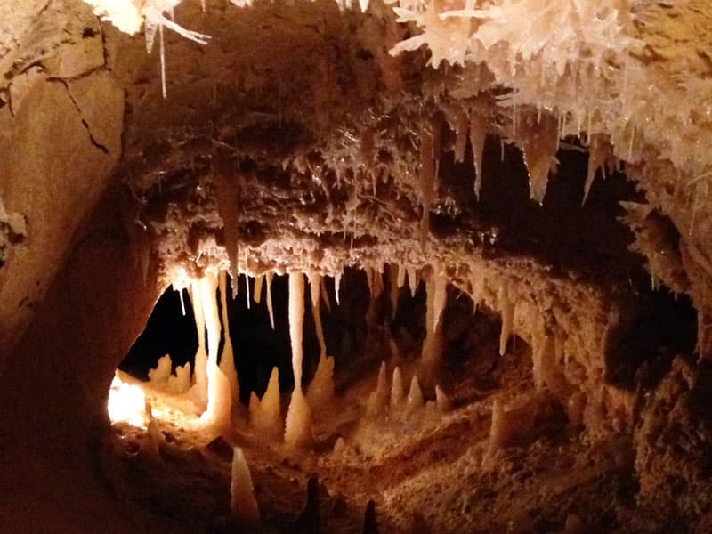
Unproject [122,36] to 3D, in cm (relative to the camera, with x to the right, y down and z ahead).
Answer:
(-89, -88, 295)

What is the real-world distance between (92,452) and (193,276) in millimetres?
1592

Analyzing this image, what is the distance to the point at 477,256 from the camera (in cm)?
500

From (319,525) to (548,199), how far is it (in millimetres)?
2250

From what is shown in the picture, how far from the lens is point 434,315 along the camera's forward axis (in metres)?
6.94

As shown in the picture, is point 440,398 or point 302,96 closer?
point 302,96

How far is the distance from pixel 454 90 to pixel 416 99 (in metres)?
0.20

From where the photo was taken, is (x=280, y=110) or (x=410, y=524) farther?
(x=410, y=524)

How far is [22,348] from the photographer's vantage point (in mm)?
3312

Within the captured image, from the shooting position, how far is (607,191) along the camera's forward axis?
418 centimetres

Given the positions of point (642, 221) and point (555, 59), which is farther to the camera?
point (642, 221)

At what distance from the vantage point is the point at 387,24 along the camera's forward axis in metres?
2.81

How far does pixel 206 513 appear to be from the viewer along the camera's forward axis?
430 cm

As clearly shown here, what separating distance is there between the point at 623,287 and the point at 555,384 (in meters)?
1.27

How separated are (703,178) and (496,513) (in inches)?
106

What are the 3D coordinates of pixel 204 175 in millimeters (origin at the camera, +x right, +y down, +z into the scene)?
(-785, -472, 4020)

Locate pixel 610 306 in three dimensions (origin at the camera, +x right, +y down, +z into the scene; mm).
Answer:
(1655, 257, 5039)

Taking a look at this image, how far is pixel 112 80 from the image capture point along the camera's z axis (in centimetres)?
310

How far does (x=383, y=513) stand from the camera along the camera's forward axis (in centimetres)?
535

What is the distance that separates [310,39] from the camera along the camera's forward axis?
304 cm

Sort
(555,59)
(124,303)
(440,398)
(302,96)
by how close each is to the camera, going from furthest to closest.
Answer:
(440,398) > (124,303) > (302,96) > (555,59)

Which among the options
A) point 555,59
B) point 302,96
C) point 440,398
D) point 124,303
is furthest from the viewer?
point 440,398

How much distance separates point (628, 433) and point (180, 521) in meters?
2.77
